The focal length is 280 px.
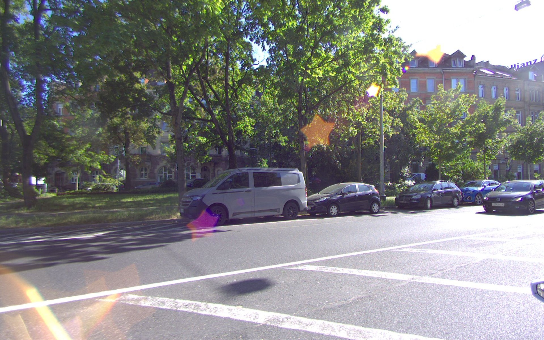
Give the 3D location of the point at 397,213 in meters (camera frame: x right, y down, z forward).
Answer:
(5.37, 1.73, 12.14)

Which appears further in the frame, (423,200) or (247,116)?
(247,116)

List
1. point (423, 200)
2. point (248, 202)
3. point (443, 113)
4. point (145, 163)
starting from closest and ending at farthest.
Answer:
point (248, 202)
point (423, 200)
point (443, 113)
point (145, 163)

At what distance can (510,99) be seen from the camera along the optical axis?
41.9 metres

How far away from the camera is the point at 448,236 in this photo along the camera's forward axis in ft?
22.7

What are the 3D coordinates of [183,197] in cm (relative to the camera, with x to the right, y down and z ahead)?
(-315, 84, 972)

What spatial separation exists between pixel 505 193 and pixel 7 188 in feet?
116

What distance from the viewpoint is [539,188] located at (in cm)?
1275

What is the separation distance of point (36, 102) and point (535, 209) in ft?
77.3

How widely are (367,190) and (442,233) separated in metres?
5.89

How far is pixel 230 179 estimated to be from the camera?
38.7 ft

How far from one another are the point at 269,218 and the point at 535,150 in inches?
1106

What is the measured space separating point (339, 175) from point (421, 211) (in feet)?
36.3

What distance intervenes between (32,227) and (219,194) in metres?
6.03

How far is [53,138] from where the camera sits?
35346mm

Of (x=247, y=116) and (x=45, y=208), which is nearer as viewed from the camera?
(x=45, y=208)

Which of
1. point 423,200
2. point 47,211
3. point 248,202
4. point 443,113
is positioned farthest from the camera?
point 443,113

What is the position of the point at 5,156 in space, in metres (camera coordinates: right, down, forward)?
(-24.42, -1.34, 25.33)

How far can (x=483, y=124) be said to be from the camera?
68.4 feet

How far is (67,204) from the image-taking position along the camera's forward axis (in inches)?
520

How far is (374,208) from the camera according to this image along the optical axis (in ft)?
43.6

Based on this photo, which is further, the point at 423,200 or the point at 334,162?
the point at 334,162

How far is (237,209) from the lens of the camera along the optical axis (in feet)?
32.6
